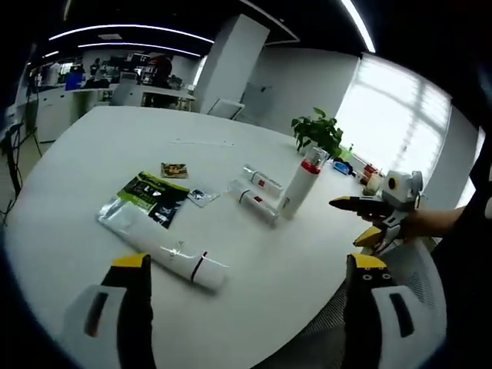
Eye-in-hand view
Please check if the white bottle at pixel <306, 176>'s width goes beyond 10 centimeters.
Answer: no
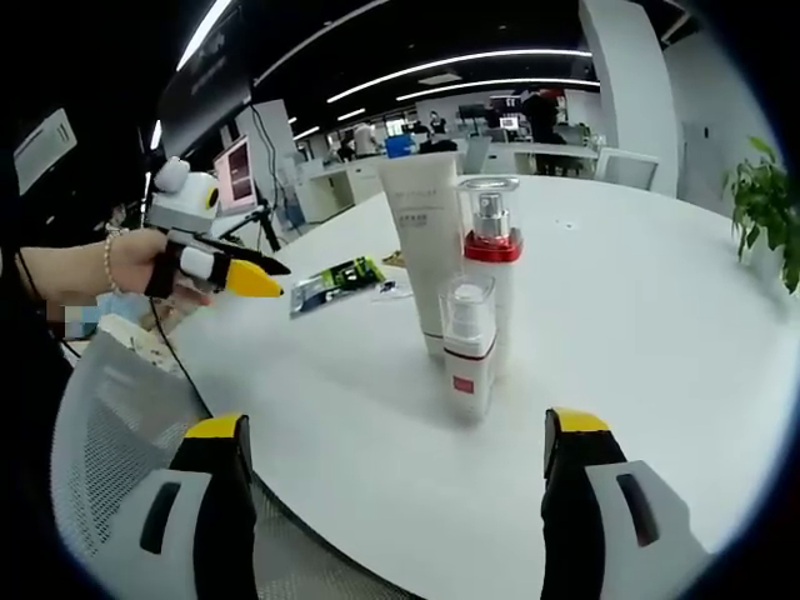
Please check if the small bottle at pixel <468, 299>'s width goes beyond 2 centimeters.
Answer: yes
